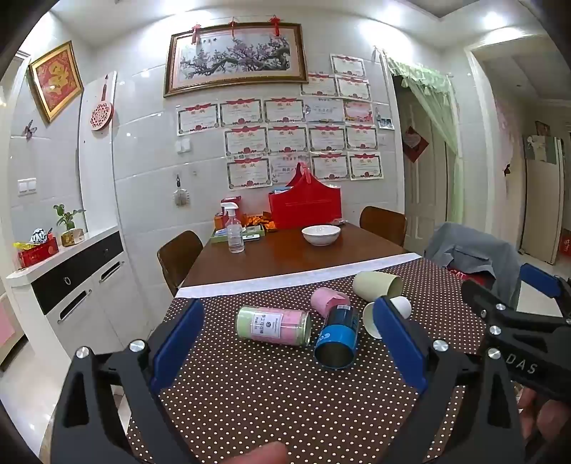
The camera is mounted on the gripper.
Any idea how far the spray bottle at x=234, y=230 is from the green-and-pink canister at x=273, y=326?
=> 62.9 cm
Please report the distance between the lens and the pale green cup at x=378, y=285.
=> 45.3 cm
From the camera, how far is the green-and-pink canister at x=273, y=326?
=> 36.9 cm
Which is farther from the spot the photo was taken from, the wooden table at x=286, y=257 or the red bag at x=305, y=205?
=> the red bag
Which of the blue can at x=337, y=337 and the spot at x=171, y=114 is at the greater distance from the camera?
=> the spot at x=171, y=114
